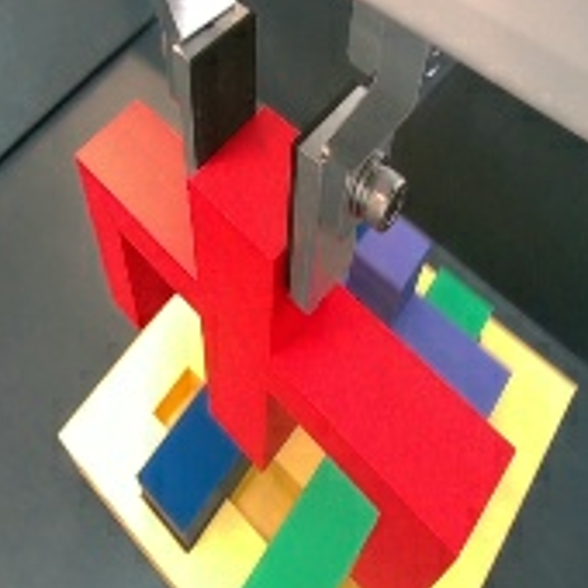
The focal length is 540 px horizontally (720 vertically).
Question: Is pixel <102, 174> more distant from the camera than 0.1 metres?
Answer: Yep

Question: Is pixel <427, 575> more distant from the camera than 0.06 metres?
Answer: Yep

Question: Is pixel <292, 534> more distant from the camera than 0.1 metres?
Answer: Yep

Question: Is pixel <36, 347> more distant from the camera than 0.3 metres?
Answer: Yep

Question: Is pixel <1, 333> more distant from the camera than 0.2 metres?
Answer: Yep

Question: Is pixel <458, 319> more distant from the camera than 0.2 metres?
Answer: Yep

